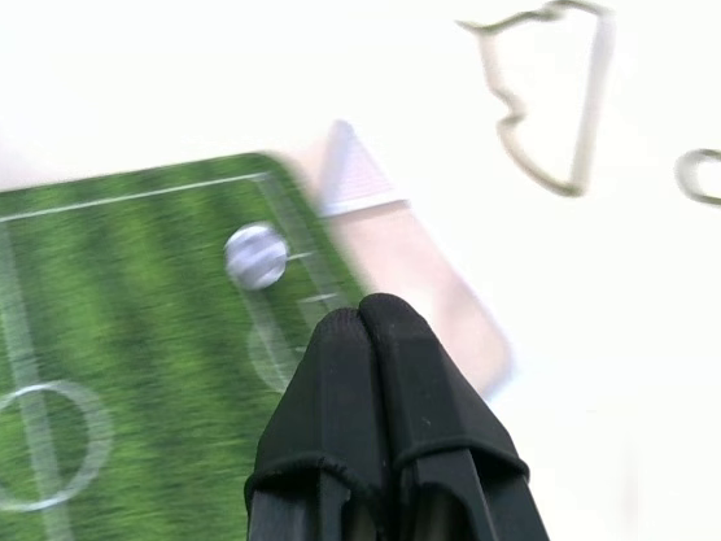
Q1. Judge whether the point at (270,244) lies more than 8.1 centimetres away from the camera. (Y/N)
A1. Y

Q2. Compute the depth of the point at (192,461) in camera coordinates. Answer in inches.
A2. approx. 6.0 inches

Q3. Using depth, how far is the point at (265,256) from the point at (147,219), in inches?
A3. approx. 2.1 inches

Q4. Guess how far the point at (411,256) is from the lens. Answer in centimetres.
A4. approx. 22.7 centimetres

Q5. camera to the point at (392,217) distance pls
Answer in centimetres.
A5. approx. 23.8 centimetres

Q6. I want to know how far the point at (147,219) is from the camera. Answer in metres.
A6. approx. 0.204 metres

